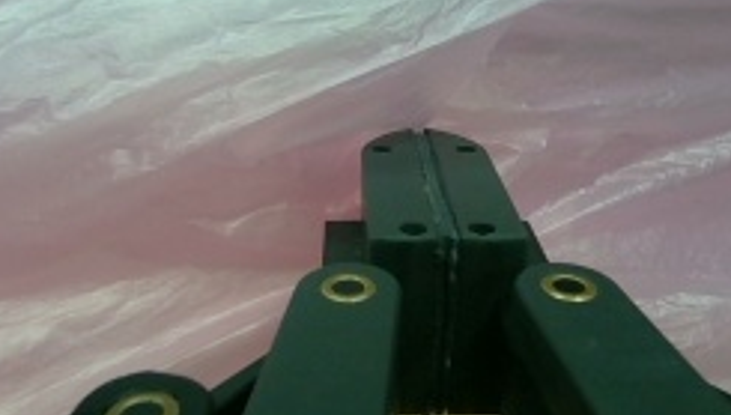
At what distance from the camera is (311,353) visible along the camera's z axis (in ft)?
0.217

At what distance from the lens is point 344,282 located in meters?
0.078

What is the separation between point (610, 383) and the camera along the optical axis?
0.202 ft

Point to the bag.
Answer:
(180, 120)

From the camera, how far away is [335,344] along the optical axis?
67 mm

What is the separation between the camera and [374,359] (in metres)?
0.065
